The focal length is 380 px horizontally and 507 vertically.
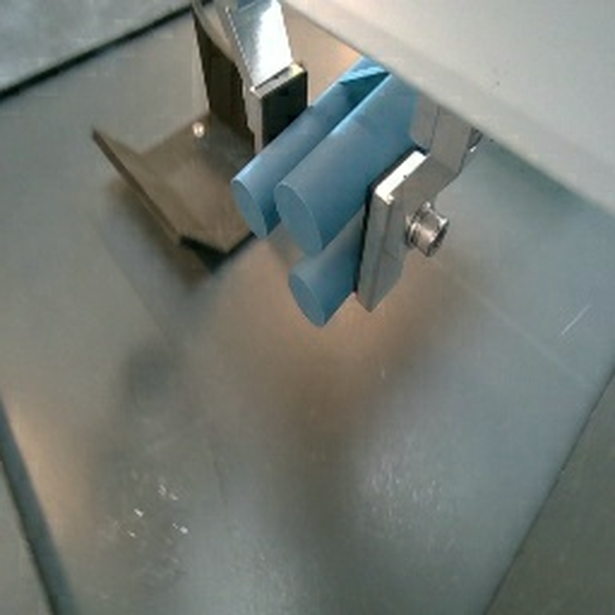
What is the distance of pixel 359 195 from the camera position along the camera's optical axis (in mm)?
111

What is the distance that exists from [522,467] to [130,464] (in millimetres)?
200

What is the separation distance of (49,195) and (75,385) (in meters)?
0.149

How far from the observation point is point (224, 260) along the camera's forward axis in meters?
0.260

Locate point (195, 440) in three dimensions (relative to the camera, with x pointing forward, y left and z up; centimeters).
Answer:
(20.0, 5.6, -5.2)

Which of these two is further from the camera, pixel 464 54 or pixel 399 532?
pixel 399 532

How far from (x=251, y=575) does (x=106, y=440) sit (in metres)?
0.096

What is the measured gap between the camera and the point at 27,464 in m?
0.197

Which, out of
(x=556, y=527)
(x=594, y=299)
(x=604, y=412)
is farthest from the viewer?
(x=594, y=299)

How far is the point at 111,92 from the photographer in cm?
37.2

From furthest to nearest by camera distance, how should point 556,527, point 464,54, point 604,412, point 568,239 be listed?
point 568,239
point 604,412
point 556,527
point 464,54

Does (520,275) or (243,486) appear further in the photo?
(520,275)

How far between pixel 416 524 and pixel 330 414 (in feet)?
0.192

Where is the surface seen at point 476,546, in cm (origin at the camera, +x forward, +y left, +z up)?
(17.2, -8.1, -8.2)

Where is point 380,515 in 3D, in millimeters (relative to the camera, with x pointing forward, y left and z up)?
(180, -39, -74)

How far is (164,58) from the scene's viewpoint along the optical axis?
40.2 centimetres

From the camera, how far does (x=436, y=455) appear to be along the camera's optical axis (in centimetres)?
19.2

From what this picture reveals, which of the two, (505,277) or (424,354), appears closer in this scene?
(424,354)

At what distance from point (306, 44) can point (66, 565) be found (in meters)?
0.402

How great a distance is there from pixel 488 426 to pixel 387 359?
5.9 centimetres

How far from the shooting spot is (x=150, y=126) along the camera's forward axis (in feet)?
1.120

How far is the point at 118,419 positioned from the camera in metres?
0.207

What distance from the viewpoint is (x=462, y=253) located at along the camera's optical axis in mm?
257
